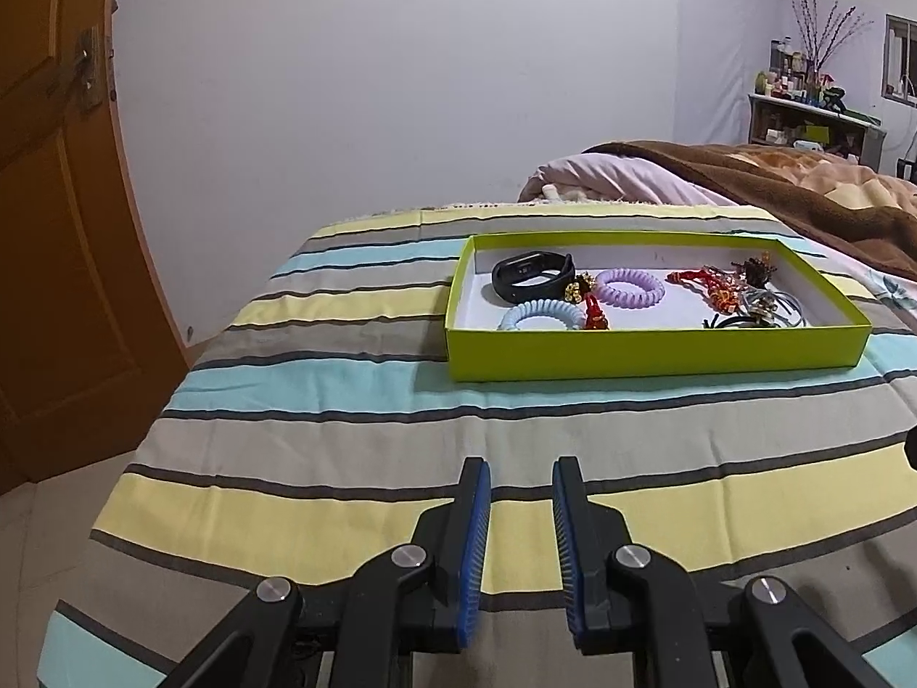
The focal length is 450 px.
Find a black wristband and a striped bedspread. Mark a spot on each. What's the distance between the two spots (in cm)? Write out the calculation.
Black wristband: pixel (512, 274), depth ≈ 34.1 cm
Striped bedspread: pixel (298, 454), depth ≈ 20.4 cm
Gap across the image ≈ 15.5 cm
Depth gap = 34.1 − 20.4 = 13.7 cm
Distance = √(gap across the image² + depth gap²) = √(15.5² + 13.7²) = 20.7 cm
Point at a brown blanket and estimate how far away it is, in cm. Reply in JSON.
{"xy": [802, 195], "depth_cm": 66.3}
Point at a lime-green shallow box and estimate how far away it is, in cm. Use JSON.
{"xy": [661, 340], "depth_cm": 23.3}
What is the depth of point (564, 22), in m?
1.252
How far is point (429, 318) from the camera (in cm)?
31.0
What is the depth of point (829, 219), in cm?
62.6
